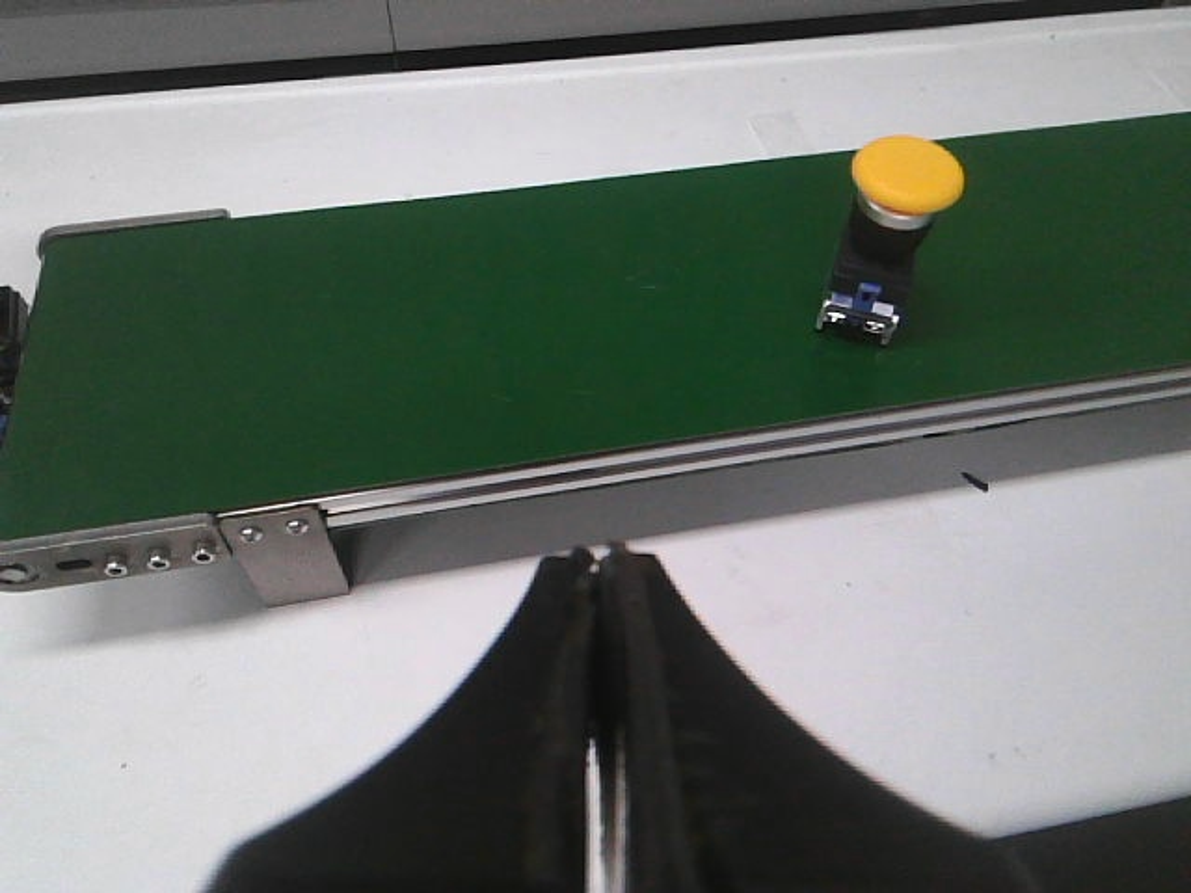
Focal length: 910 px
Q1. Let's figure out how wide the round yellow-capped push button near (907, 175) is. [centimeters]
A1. 3.8 cm

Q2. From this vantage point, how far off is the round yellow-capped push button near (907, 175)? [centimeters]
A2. 32.7 cm

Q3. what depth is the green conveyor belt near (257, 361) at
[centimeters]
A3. 35.4 cm

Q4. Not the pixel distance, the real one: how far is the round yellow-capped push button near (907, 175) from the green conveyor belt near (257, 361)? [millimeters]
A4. 252 mm

